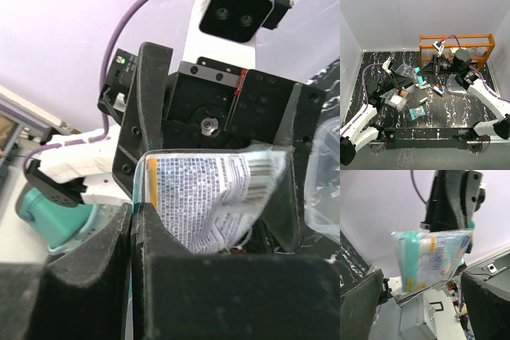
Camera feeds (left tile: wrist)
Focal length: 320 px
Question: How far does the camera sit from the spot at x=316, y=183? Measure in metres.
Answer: 0.434 metres

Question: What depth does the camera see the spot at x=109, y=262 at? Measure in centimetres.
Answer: 7.5 centimetres

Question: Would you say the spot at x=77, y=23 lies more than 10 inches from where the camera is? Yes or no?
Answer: yes

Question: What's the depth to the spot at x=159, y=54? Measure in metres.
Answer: 0.218 metres

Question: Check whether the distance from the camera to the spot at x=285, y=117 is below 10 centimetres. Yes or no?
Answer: no

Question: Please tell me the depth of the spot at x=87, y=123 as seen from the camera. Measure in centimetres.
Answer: 79.0 centimetres

